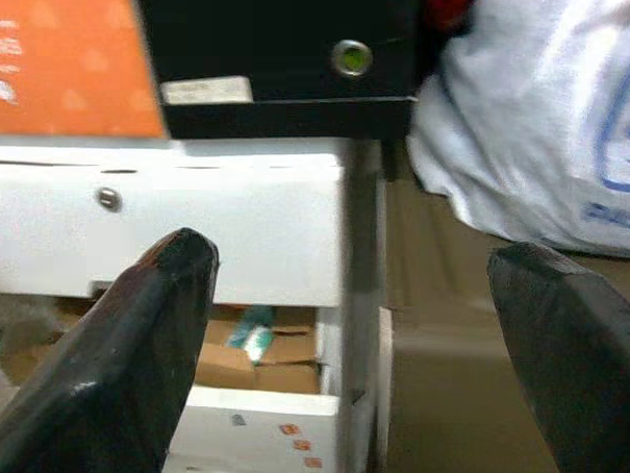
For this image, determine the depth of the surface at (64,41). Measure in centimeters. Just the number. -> 31.6
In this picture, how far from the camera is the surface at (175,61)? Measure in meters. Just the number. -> 0.311
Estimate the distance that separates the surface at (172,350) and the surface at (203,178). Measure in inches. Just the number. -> 11.5
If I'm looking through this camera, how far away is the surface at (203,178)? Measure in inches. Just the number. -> 13.7
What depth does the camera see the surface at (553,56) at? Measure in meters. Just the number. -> 0.287
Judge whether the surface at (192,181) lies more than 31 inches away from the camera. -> No.
